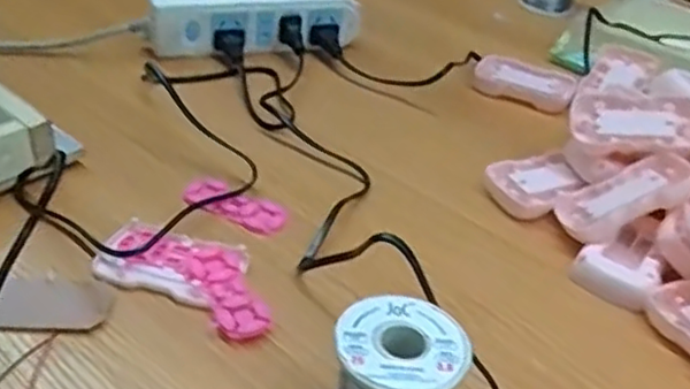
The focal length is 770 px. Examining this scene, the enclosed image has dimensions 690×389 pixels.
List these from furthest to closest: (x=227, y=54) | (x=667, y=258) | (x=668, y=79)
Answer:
1. (x=227, y=54)
2. (x=668, y=79)
3. (x=667, y=258)

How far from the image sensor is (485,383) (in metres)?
0.394

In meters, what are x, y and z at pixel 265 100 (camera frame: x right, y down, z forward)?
(-0.065, -0.076, 0.633)

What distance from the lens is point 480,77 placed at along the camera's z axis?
2.322 ft

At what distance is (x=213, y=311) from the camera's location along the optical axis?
0.439 meters

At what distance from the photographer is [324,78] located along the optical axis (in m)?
0.683

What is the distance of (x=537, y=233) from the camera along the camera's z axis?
1.768 feet

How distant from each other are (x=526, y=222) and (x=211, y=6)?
1.127ft

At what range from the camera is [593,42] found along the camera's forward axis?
0.739 m

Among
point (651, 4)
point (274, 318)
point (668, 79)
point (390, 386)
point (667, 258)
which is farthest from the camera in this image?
point (651, 4)

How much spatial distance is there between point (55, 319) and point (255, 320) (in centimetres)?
11.2

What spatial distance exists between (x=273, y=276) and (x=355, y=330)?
132 millimetres

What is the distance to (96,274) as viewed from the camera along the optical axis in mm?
453

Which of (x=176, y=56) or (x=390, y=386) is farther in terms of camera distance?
(x=176, y=56)

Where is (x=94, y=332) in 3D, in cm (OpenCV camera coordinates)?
(-13.9, 7.7, 42.4)

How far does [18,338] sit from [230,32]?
37.9 centimetres

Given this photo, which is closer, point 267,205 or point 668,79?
point 267,205

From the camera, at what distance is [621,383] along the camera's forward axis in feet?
1.418

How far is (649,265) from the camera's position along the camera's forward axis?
19.12 inches

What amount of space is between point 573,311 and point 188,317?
9.24 inches

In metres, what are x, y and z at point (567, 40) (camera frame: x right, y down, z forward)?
(0.219, -0.150, 0.764)

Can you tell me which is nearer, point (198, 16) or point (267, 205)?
point (267, 205)

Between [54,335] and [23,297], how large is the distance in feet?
0.092
